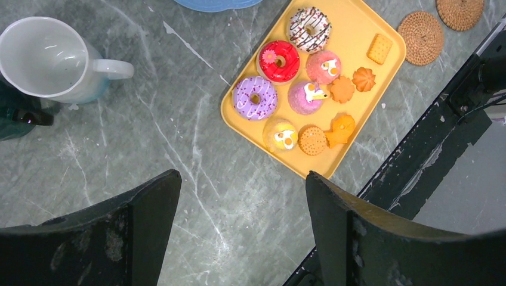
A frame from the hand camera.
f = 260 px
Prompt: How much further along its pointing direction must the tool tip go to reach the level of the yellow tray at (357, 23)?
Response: 36.7 cm

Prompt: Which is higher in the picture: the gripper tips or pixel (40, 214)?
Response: the gripper tips

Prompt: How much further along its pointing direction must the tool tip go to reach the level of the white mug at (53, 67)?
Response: 21.8 cm

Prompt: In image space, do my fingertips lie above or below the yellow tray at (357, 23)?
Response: below

